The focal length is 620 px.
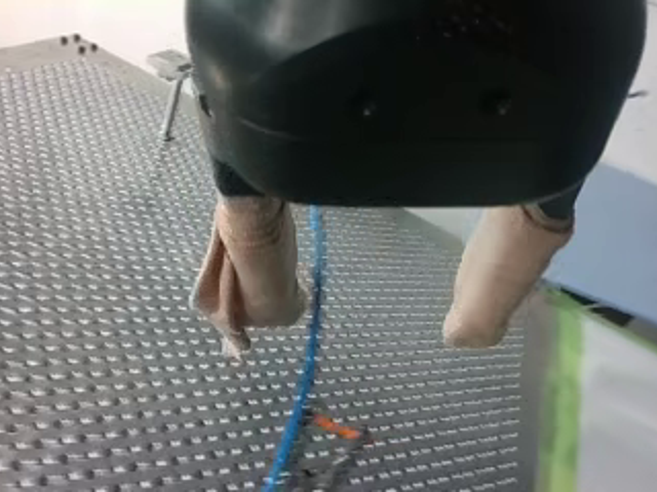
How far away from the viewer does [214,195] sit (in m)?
0.751

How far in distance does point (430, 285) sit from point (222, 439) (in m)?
0.378

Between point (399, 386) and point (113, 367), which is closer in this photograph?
point (113, 367)

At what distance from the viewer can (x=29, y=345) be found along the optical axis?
472mm

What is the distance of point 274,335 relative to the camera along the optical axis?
583 mm

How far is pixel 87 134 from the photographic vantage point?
0.754 m

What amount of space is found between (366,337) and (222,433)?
8.24 inches

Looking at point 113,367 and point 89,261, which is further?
point 89,261

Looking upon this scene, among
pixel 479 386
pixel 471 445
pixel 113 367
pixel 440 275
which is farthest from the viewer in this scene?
pixel 440 275

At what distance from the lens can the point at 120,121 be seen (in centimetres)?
81.0

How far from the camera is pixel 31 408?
0.431 metres

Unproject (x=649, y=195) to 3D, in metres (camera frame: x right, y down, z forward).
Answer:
(0.634, -0.099, 1.222)

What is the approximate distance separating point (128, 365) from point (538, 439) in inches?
15.42

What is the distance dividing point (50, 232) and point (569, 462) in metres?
0.536

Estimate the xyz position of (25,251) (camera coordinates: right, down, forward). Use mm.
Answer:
(-263, 5, 553)

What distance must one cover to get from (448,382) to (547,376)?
0.149 m

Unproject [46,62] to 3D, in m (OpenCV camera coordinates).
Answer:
(-0.380, -0.247, 0.863)

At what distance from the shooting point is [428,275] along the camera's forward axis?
2.587 feet

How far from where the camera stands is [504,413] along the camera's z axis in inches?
24.29

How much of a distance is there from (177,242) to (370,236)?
27.0 cm

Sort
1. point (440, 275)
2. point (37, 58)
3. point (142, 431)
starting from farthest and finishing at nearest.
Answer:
1. point (37, 58)
2. point (440, 275)
3. point (142, 431)

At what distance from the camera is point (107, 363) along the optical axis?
48.4 centimetres

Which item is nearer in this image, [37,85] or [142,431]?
[142,431]
